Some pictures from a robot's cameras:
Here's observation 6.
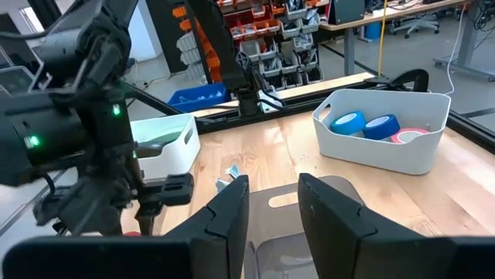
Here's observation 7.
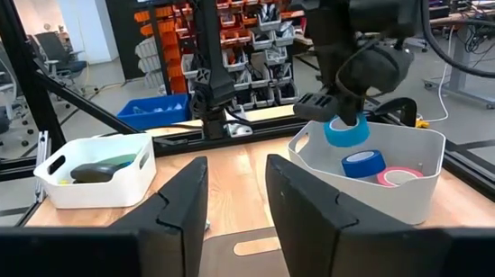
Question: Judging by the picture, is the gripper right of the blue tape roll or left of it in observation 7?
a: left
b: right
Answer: a

